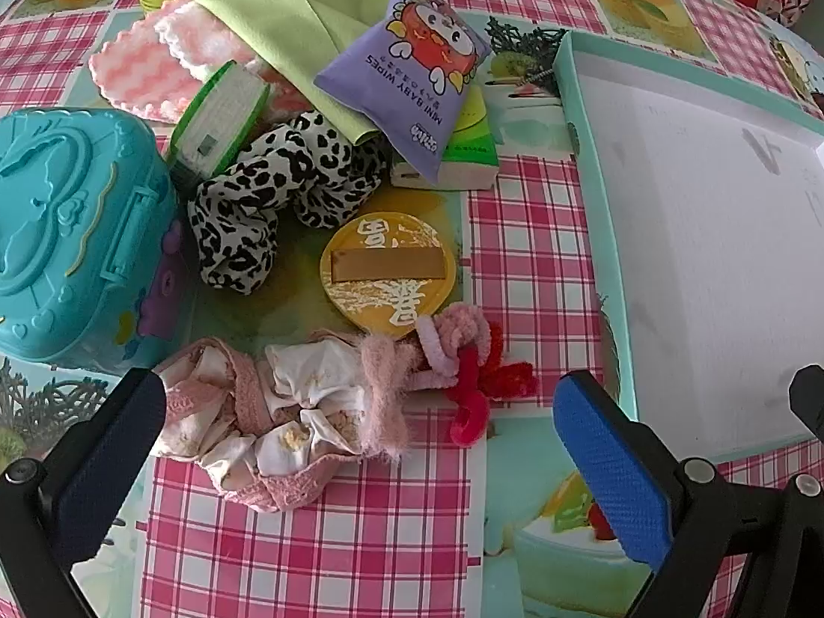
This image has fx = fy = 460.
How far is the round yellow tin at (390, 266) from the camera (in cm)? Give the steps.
True size ≈ 5.0 cm
Edge pixels: (337, 308), (436, 231)
Size in pixels = √((436 - 337)² + (308 - 231)²) = 125 px
Depth = focal length · true size / size in pixels = 460 · 5.0 / 125 = 18.4 cm
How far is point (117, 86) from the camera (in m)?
0.21
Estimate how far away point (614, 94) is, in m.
0.24
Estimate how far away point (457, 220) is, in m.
0.20
